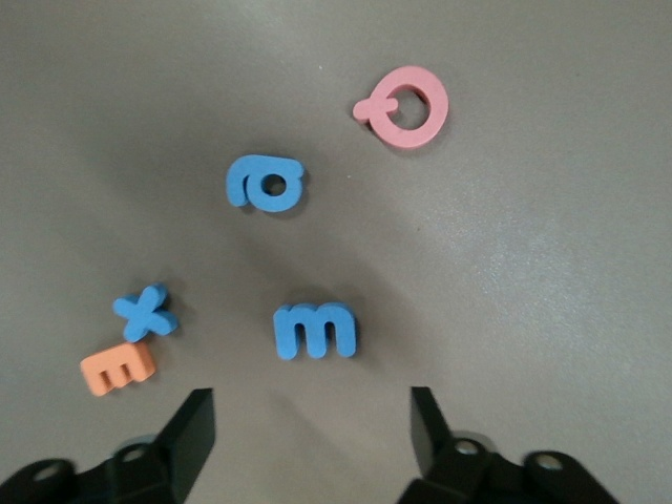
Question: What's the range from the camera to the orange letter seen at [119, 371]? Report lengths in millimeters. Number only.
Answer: 195

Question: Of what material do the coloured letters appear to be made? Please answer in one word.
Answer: Foam

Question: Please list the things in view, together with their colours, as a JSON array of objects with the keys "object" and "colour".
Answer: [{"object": "ring-shaped letter with a short tail", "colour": "pink"}, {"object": "rounded letter with a loop", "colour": "blue"}, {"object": "x-shaped letter", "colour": "blue"}, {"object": "m-shaped letter", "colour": "blue"}, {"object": "three-pronged letter", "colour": "orange"}, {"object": "left gripper finger", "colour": "black"}, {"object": "right gripper finger", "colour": "black"}, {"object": "flat surface", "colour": "grey"}]

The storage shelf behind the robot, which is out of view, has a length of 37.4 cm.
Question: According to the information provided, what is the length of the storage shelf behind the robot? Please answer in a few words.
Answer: 37.4 cm

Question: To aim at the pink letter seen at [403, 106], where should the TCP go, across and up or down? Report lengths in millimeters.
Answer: right 39, up 121

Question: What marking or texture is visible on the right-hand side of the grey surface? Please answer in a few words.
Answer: A faint, speckled sheen

